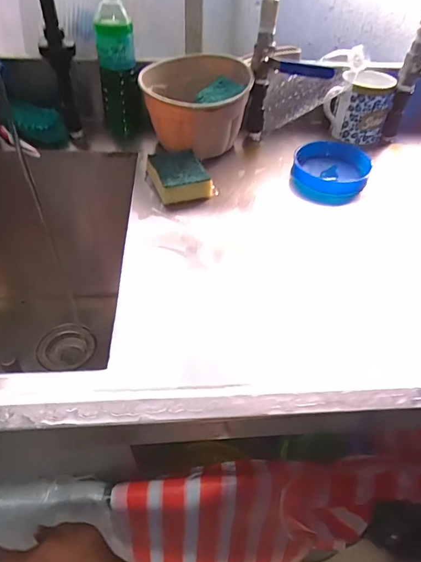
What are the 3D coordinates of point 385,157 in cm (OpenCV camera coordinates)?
(32.4, -22.8, 74.5)

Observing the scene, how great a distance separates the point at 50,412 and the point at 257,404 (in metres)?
0.186

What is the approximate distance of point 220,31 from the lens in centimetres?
87.0

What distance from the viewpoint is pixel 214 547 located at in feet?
1.984

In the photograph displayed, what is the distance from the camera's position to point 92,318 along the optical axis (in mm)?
860

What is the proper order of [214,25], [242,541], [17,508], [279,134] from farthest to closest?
[214,25] > [279,134] > [242,541] > [17,508]

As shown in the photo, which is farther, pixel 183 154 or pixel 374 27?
pixel 374 27

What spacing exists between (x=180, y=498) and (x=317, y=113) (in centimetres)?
71.2

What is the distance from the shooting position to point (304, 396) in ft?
1.218

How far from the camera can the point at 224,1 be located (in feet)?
2.593

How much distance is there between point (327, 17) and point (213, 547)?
0.952 metres

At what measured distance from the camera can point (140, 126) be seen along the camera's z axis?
2.555 feet

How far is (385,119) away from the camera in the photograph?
2.300ft

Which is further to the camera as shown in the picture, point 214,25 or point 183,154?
point 214,25

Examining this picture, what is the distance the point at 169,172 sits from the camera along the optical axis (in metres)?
0.593

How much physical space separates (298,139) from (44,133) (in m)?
0.445

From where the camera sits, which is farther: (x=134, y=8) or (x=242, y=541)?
(x=134, y=8)

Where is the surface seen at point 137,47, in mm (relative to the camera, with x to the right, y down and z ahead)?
(-147, -471, 835)

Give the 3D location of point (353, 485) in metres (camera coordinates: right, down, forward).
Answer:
(0.213, 0.304, 0.577)

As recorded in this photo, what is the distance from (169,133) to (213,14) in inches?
15.08

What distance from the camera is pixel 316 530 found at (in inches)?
21.45

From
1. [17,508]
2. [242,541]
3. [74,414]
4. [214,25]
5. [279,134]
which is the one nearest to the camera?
[74,414]

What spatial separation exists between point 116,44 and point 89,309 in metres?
0.497
